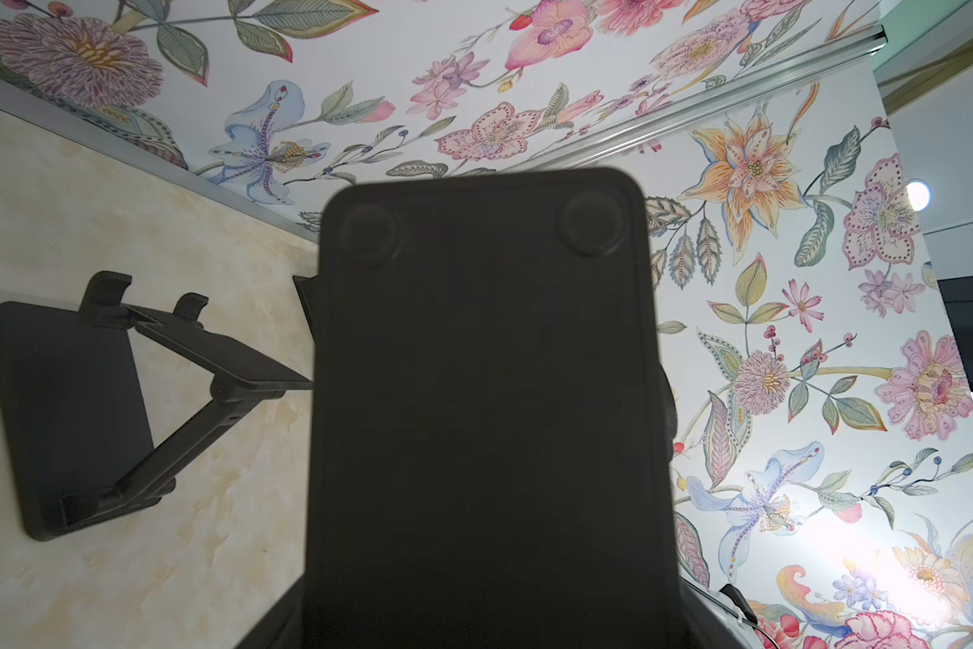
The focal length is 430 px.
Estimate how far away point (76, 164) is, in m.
0.29
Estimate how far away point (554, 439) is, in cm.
7.8
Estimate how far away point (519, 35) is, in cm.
42.1
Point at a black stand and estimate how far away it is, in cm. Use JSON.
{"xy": [89, 467], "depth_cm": 23.5}
